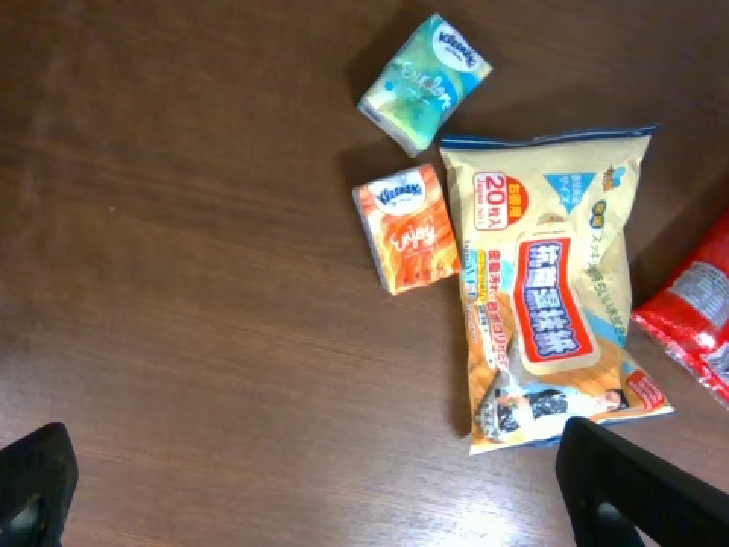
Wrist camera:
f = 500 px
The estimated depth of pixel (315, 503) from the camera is 0.35 m.
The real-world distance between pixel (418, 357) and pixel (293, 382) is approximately 0.09 m.
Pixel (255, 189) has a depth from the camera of 0.33 m.
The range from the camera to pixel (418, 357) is 0.36 m.
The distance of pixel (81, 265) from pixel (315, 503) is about 0.23 m.
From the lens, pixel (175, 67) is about 0.31 m away.
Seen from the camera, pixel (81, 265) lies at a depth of 0.31 m.
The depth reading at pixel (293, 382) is 0.34 m.
